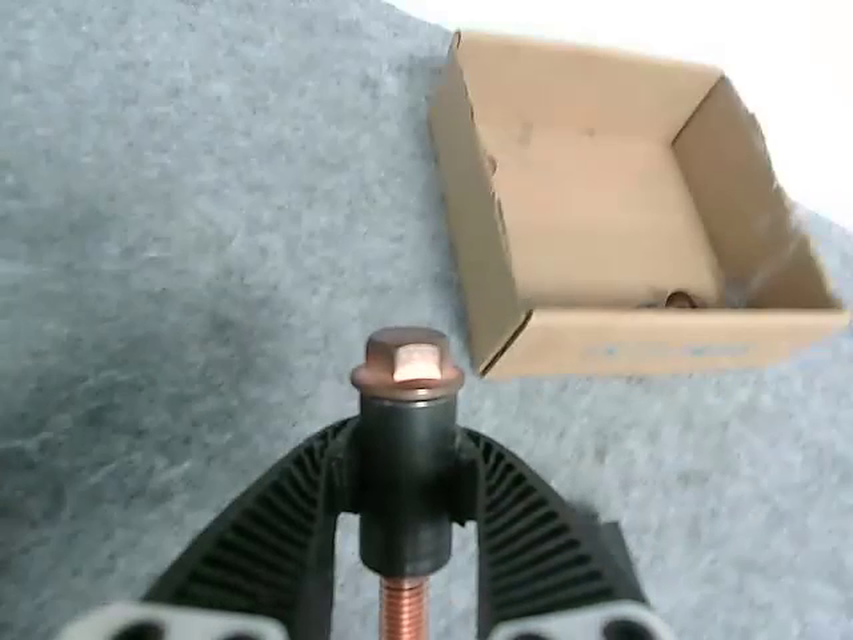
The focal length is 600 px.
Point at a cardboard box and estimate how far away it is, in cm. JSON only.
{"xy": [608, 179], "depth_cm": 33.8}
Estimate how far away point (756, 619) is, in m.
0.24
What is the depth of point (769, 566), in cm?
25.1
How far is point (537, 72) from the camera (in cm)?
30.7
